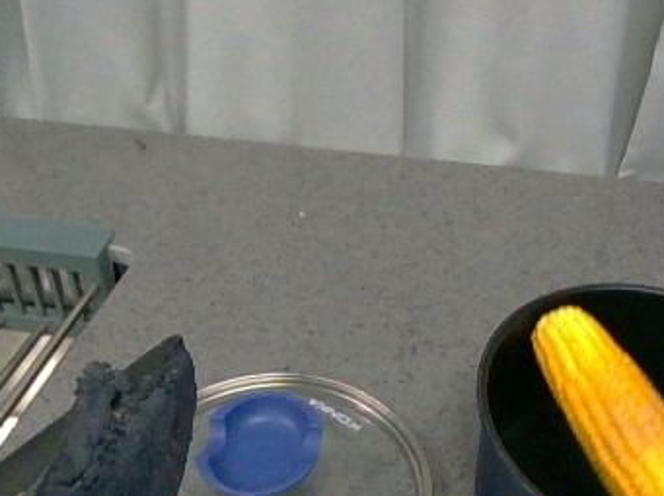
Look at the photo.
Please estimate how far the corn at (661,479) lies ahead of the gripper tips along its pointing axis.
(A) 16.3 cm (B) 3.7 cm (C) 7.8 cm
(A) 16.3 cm
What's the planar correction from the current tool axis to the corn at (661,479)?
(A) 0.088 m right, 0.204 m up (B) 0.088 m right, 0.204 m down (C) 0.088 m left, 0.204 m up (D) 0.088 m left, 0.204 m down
(B) 0.088 m right, 0.204 m down
